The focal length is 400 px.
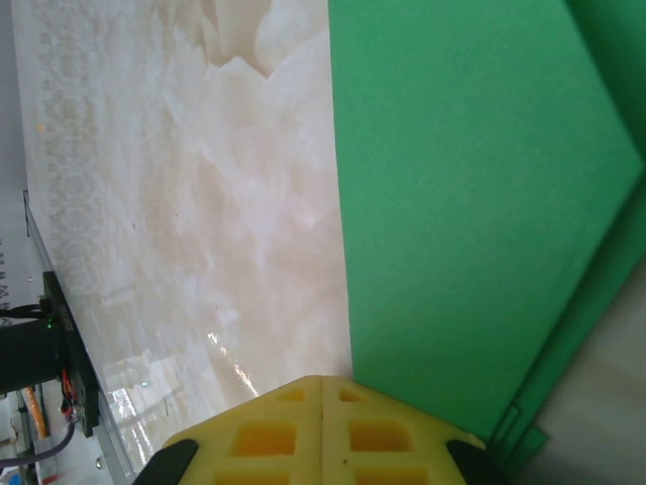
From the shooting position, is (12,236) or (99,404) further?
(12,236)

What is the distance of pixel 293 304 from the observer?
0.104 metres

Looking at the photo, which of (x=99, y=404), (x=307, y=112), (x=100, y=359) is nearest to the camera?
(x=307, y=112)

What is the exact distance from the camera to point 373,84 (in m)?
0.073

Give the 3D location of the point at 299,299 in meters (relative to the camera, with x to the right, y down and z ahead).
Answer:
(-0.006, 0.014, 0.102)

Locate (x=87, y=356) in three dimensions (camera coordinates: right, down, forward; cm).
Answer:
(-20.7, 9.6, 34.5)

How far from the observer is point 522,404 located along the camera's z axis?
0.203ft

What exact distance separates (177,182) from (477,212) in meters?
0.121

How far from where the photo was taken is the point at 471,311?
65mm

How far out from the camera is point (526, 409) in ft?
0.202

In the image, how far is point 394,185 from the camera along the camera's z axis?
7.3 centimetres

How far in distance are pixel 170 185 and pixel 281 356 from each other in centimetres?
8.6

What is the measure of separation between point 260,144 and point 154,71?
0.265ft

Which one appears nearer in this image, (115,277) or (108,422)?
(115,277)

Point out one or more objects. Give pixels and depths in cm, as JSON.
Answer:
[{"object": "sheet", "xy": [464, 202], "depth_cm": 6.3}]

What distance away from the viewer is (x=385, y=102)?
2.82 inches

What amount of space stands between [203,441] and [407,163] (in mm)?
57

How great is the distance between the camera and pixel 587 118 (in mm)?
49
